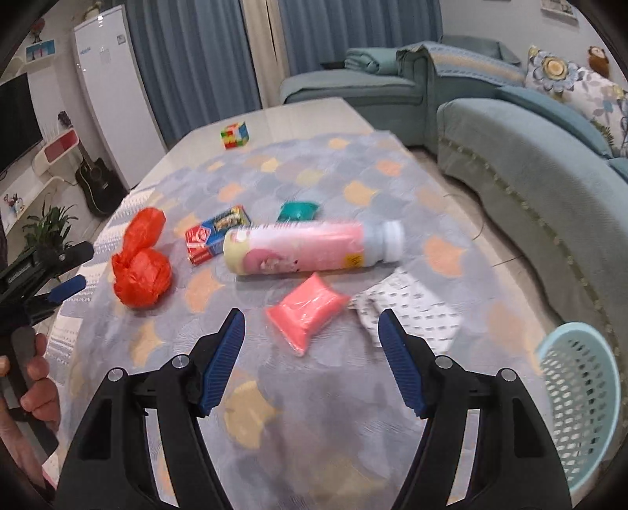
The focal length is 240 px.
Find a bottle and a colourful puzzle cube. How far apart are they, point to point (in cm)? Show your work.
Bottle: pixel (273, 248), depth: about 21.6 cm
Colourful puzzle cube: pixel (234, 135), depth: about 55.6 cm
Gap in the image plane: about 35.3 cm
Depth gap = 55.6 - 21.6 = 34.0 cm
Straight-line distance = sqrt(gap in the image plane^2 + depth gap^2) = sqrt(35.3^2 + 34.0^2) = 49.0 cm
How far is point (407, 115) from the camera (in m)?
1.05
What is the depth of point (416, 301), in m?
0.20
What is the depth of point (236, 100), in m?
1.73
